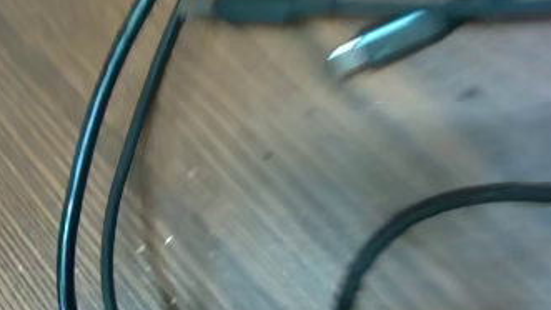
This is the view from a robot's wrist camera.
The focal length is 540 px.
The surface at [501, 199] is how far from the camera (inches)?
6.0 in
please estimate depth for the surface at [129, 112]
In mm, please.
181 mm
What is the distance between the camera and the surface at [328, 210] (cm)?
16.2 cm
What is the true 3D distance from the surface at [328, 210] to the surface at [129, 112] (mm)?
75 mm
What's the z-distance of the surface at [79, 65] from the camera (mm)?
188 mm
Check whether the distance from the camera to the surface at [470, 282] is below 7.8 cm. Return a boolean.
false
